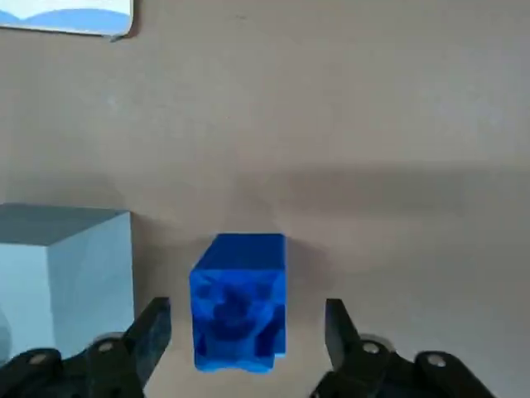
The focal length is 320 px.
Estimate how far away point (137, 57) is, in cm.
19.7
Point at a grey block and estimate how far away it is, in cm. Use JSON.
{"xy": [67, 265], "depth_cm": 15.4}
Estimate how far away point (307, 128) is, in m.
0.201
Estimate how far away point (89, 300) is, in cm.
17.3
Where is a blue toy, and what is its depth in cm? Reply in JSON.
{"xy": [238, 300], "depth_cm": 14.4}
